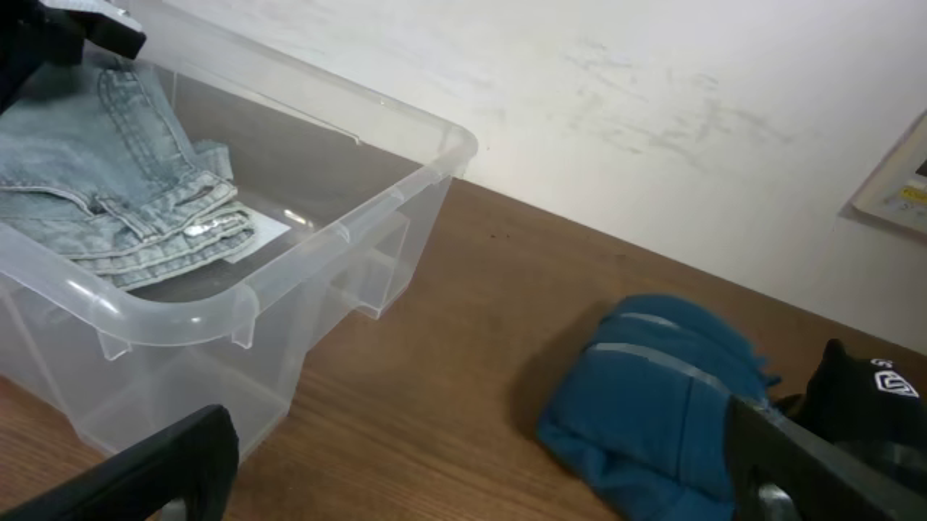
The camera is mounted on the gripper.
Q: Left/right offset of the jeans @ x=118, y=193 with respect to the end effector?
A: left by 245 millimeters
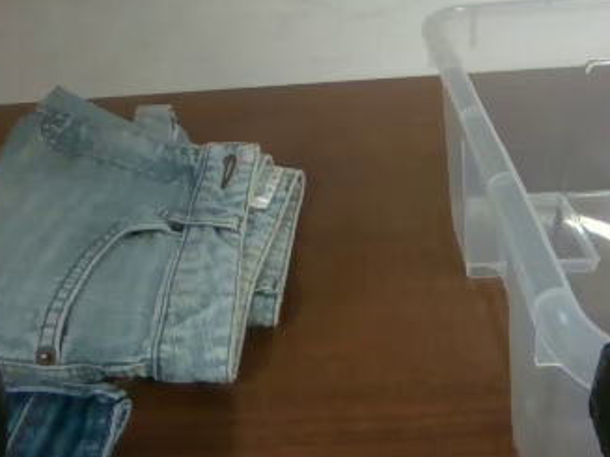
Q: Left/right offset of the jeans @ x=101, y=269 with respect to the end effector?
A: left by 111 millimeters
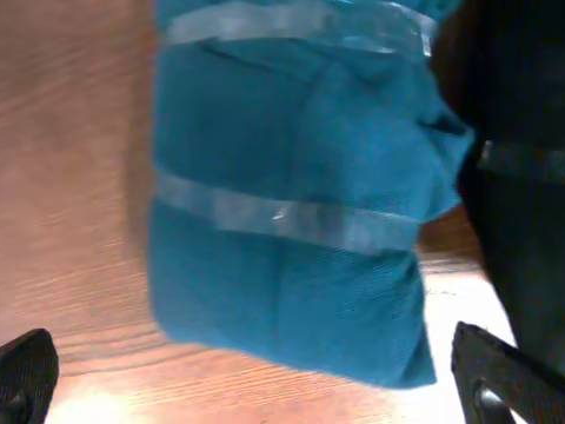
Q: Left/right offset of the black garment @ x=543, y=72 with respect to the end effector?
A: right by 105 millimeters
